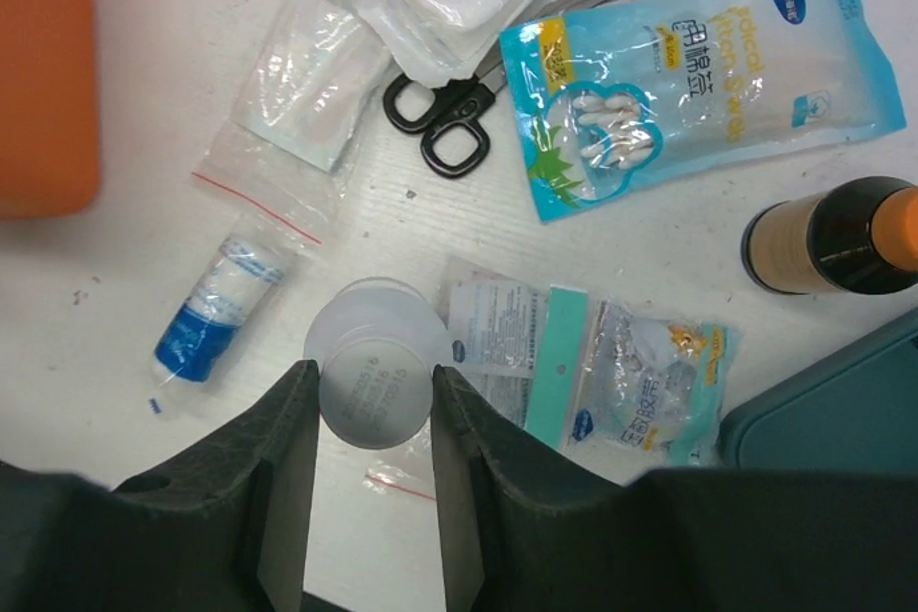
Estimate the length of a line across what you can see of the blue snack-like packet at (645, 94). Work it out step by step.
Physical span: about 16.7 cm
Edge pixels: (518, 127), (872, 36)
Span in the image = sqrt((872 - 518)^2 + (127 - 36)^2) = 366 px
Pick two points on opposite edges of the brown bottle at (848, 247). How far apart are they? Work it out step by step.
Physical span: about 4.0 cm
Edge pixels: (848, 183), (848, 291)
Span in the image = 291 - 183 = 108 px
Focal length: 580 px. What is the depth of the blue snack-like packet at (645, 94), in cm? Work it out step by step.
Distance from the camera = focal length * physical span / span in the image = 580 * 16.7 / 366 = 26.5 cm
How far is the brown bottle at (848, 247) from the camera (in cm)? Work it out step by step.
Distance from the camera = focal length * physical span / span in the image = 580 * 4.0 / 108 = 21.5 cm
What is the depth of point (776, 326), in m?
0.278
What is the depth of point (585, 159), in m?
0.281
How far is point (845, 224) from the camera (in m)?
0.208
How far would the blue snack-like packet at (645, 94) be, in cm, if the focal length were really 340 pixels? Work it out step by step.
Distance from the camera = focal length * physical span / span in the image = 340 * 16.7 / 366 = 15.5 cm
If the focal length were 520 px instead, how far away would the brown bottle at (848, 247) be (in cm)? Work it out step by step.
Distance from the camera = focal length * physical span / span in the image = 520 * 4.0 / 108 = 19.3 cm
